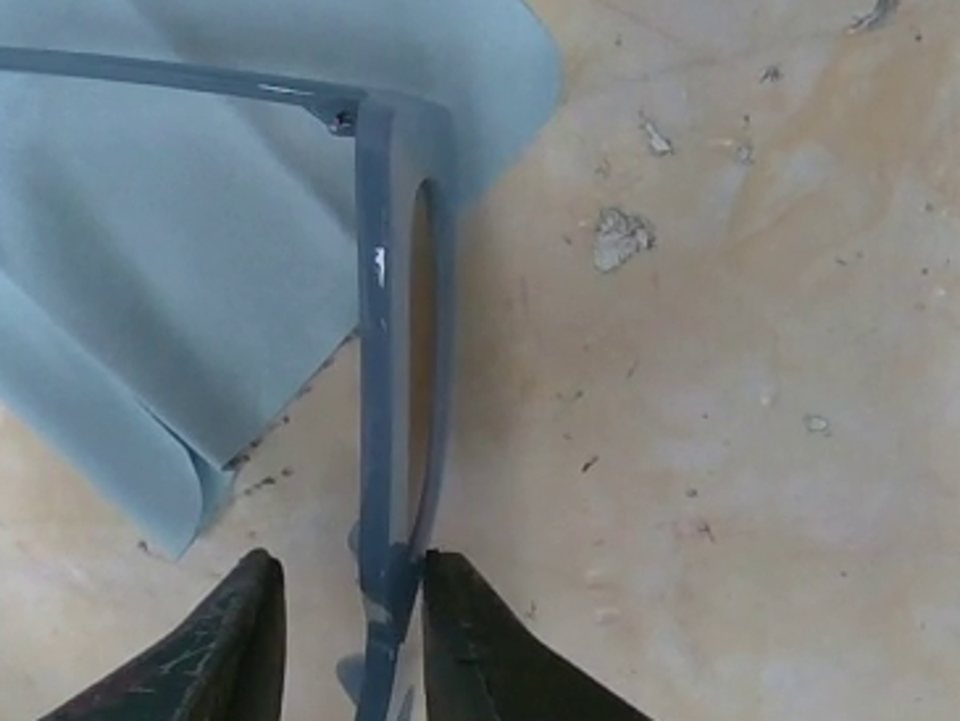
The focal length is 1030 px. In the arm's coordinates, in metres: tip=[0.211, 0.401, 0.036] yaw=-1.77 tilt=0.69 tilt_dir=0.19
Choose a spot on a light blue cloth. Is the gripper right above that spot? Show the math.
Light blue cloth: pixel (130, 256)
Going straight down, the gripper lands at: (399, 522)
Error right in the image ≈ -0.044 m
Error up in the image ≈ 0.042 m
Image right, in the arm's axes = (cos(yaw), sin(yaw)) = (cos(-1.77), sin(-1.77)) = (-0.198, -0.980)
Image up, in the arm's axes = (-sin(yaw), cos(yaw)) = (0.980, -0.198)
Move = error right × image right + error up × image up = -0.044 × (-0.198, -0.980) + 0.042 × (0.980, -0.198) = (0.050, 0.035) m
New position = tip + move = (0.211, 0.401) + (0.050, 0.035) = (0.261, 0.436) m
Distance to move = √(0.050² + 0.035²) = 0.061 m
Lined up (within 0.02 m)? 0.061 ≥ 0.02, so no
